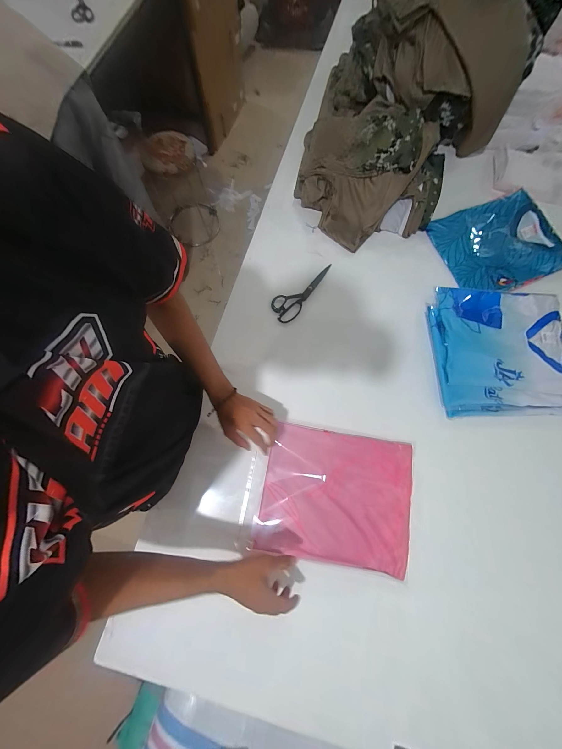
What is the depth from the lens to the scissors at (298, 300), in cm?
65.7
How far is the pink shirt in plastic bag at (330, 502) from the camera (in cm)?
53.6
